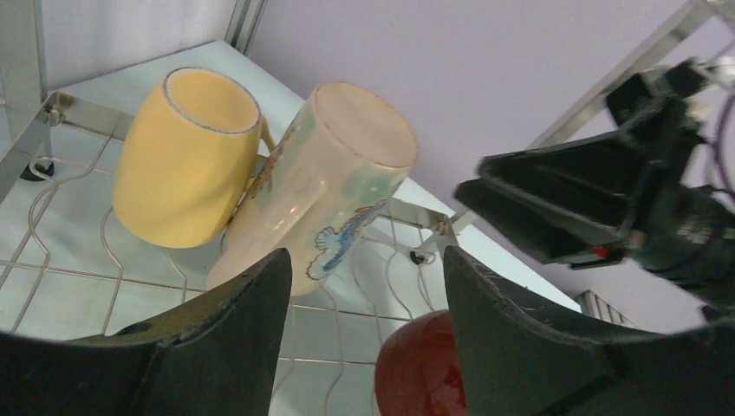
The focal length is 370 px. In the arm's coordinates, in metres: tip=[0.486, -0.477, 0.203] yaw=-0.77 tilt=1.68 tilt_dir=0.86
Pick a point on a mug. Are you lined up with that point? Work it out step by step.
Mug: pixel (343, 158)
Where the gripper would land if lowered vertically: (235, 403)
Error right in the image: about -0.010 m (measured in the arm's xy plane; from this camera angle, the point appears right of the landing spot)
Error up in the image: about 0.067 m
Image right, in the arm's axes = (cos(yaw), sin(yaw)) = (cos(-0.77), sin(-0.77)) = (0.718, -0.696)
Image up, in the arm's axes = (-sin(yaw), cos(yaw)) = (0.696, 0.718)
Move = error right * image right + error up * image up = -0.010 * (0.718, -0.696) + 0.067 * (0.696, 0.718) = (0.039, 0.055) m
Target = tip + move = (0.486, -0.477) + (0.039, 0.055) = (0.525, -0.422) m
Length of the move = sqrt(0.039^2 + 0.055^2) = 0.067 m
Lined up (within 0.02 m)? 0.067 >= 0.02, so no
